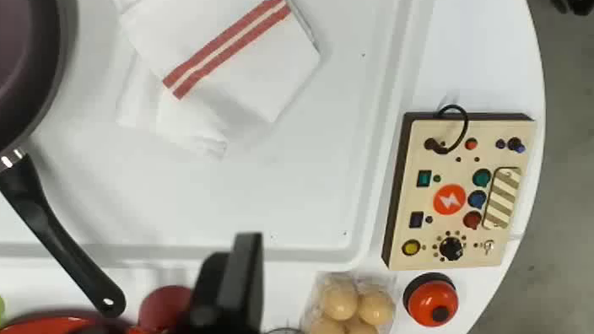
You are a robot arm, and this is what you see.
What distance is there between point [251, 268] and point [469, 255] (inches)?
Answer: Approx. 26.1 in.
Find the real distance, not the image one, between point [563, 126] and point [295, 129]. (Unit: inches)
Answer: Approx. 47.3 in.
Let me know how far beyond point [483, 196] point [563, 126] sits along the viewing direction. (Unit: inches)
Answer: Approx. 36.1 in.
Out of point [147, 232] and point [251, 268], which is closer in?
Answer: Point [251, 268].
Report the depth value at point [295, 129]. (Unit: inches)
Answer: Approx. 26.3 in.
dist point [482, 126] to point [147, 232] (inches)?
Answer: Approx. 15.4 in.
How far away from the viewer does point [482, 126] sit (inches)?
Answer: Approx. 26.8 in.
